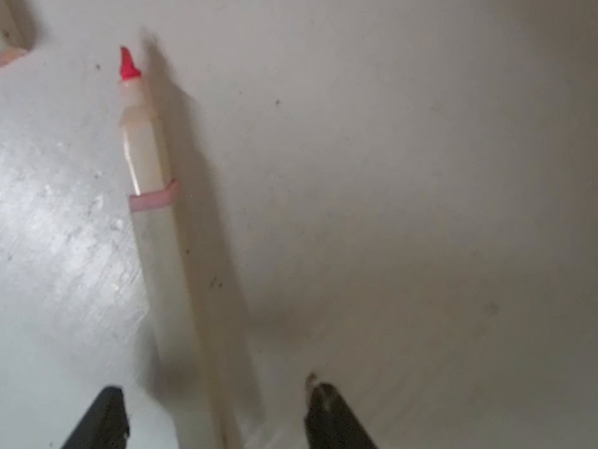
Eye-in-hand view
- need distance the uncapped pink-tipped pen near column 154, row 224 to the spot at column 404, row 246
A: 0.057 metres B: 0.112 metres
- A
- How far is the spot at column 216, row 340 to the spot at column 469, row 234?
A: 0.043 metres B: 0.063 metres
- B
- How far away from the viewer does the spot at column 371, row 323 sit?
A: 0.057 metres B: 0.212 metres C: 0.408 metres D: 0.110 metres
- D
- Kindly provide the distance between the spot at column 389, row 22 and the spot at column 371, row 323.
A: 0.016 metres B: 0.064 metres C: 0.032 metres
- B
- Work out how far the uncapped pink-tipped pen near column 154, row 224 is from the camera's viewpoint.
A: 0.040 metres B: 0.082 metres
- B
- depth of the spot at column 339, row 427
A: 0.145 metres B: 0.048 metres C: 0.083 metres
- C
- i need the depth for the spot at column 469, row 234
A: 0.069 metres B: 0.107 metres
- B
